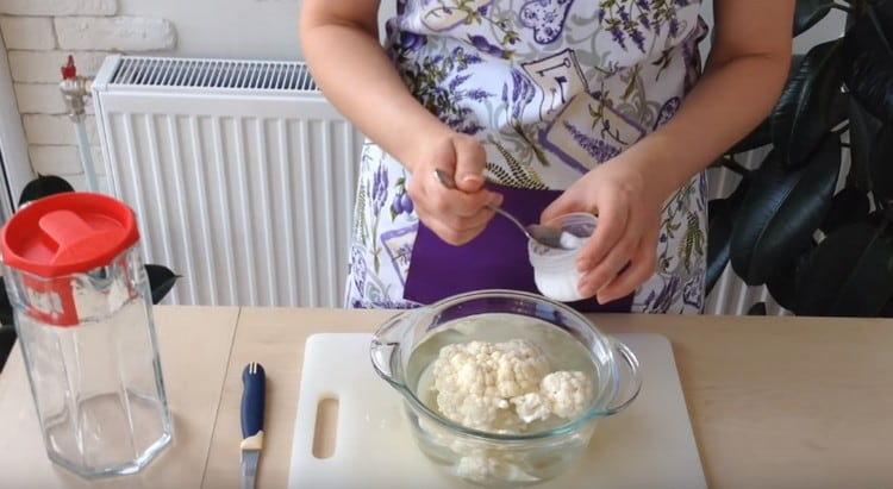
Q1. How far off is the cauliflower at pixel 505,386 from whoever took this picture?
A. 0.4 m B. 0.7 m C. 0.3 m D. 1.2 m
A1. D

Q2. Say the depth of the spot at 192,136.
A. 2.0 m B. 2.9 m
A2. A

Q3. Distance from the white radiator at pixel 250,180 to the cauliflower at pixel 505,386?
A. 1.5 m B. 0.9 m
A3. B

Q4. I need to know which of the metal spoon and the white radiator at pixel 250,180 is farther from the camera.
A. the white radiator B. the metal spoon
A4. A

Q5. Which has the larger distance to the camera, the spot at 214,406 or the large green leaf at pixel 782,212?
A. the large green leaf at pixel 782,212 B. the spot at 214,406
A5. A

Q6. The spot at 242,171 and the spot at 547,325: which of them is farther from the lens?
A. the spot at 242,171 B. the spot at 547,325
A6. A

Q7. Length of the straight line joining the large green leaf at pixel 782,212 and the spot at 214,406?
A. 0.9 m B. 1.8 m
A7. A

Q8. Give an estimate of the distance between the spot at 242,171 and the metal spoon at pixel 529,231.
A. 0.9 m B. 1.5 m C. 0.5 m
A8. A

